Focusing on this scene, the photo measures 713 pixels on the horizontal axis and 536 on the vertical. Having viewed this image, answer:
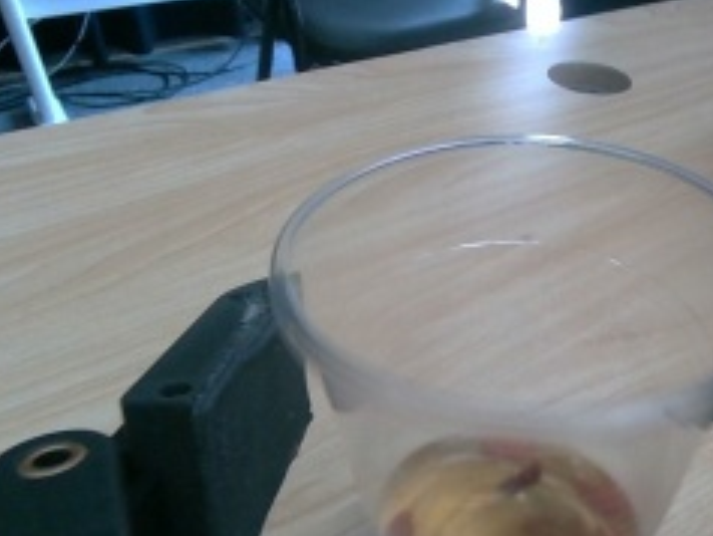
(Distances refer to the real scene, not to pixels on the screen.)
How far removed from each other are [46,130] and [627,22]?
38.0 cm

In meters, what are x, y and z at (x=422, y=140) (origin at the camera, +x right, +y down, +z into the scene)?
(0.033, -0.061, 0.316)

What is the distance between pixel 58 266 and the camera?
0.246 m

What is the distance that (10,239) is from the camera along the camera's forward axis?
0.260 m

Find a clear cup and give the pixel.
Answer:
(524, 392)

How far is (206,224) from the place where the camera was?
265 millimetres

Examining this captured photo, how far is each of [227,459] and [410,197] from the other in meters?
0.050

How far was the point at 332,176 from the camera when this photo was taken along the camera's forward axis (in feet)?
0.957

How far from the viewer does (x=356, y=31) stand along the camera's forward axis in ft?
3.055

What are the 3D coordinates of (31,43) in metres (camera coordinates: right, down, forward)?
(-0.696, -0.485, 1.555)

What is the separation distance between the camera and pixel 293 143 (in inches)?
12.43

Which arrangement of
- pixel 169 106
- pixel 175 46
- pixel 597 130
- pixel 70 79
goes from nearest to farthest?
1. pixel 597 130
2. pixel 169 106
3. pixel 70 79
4. pixel 175 46

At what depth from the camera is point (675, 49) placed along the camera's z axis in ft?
1.356

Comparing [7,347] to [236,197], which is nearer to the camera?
[7,347]

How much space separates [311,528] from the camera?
0.523 ft

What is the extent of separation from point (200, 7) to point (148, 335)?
79.24 inches

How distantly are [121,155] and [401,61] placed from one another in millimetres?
172

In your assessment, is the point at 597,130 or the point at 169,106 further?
the point at 169,106
